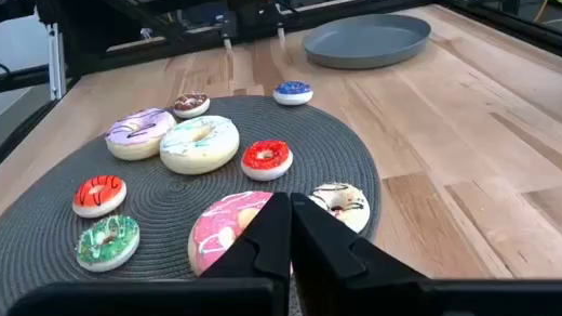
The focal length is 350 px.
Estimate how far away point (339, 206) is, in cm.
27.1
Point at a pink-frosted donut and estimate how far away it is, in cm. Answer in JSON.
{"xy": [221, 225], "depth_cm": 25.4}
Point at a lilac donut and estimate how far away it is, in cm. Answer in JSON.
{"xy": [136, 133], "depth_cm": 39.4}
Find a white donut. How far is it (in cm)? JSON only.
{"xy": [199, 146], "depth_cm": 34.8}
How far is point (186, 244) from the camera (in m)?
0.286
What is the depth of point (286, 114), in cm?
42.8
